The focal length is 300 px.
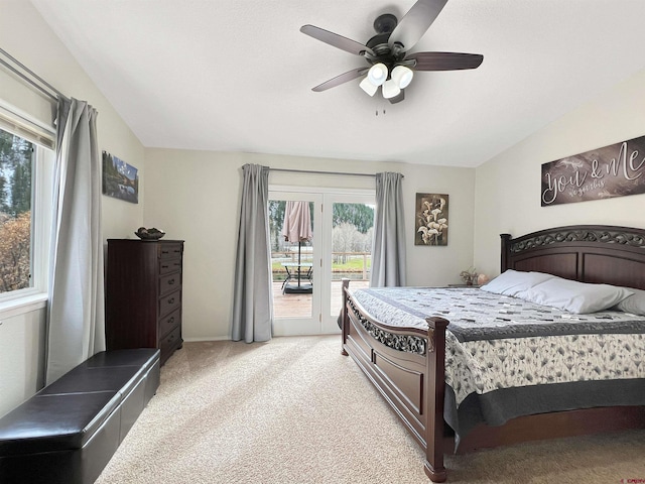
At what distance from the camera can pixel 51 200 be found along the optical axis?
7.02 feet

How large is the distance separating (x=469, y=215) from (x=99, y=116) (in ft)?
15.3

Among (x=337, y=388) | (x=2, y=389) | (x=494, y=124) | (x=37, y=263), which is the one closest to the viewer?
(x=2, y=389)

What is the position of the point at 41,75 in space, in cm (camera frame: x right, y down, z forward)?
(-184, -109, 196)

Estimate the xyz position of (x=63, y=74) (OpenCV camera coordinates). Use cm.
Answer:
(-187, -121, 216)

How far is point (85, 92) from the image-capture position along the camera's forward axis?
243cm

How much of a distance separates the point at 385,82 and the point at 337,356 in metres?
2.75

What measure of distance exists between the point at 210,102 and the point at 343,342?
113 inches

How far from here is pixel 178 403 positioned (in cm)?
239

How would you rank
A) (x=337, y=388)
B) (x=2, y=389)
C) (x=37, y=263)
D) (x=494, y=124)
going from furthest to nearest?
1. (x=494, y=124)
2. (x=337, y=388)
3. (x=37, y=263)
4. (x=2, y=389)

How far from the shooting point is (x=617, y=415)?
1.88 metres

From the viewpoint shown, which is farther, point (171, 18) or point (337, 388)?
point (337, 388)

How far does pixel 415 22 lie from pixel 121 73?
235cm

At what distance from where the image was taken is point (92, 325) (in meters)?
2.33

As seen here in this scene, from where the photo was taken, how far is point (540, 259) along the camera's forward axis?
10.9 ft

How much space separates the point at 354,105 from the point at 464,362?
8.15ft

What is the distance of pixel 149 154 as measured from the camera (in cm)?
372

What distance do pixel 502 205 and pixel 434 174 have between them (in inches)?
38.9

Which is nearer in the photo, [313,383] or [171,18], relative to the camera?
[171,18]

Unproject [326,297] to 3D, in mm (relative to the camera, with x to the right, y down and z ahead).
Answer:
(50, 787, 4207)

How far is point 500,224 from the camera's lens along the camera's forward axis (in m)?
4.03

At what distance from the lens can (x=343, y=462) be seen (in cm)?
179

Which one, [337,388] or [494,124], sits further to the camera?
[494,124]
